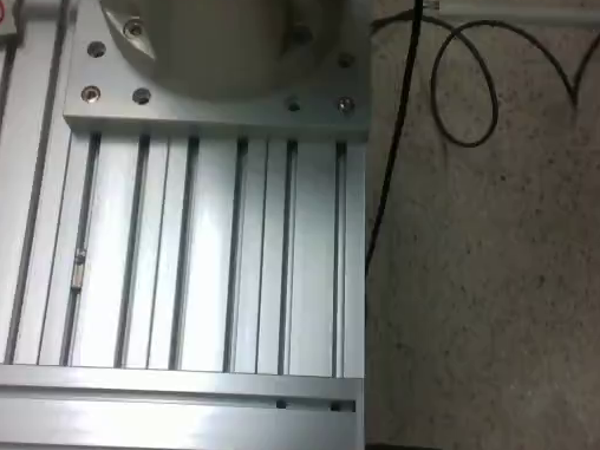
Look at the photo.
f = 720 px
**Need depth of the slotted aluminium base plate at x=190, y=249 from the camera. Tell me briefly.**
It's roughly 41.4 cm from the lens.

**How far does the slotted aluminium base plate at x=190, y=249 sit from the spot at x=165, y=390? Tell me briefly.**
They're about 8.1 cm apart.

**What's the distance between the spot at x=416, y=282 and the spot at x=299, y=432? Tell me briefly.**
It comes to 86.5 cm.

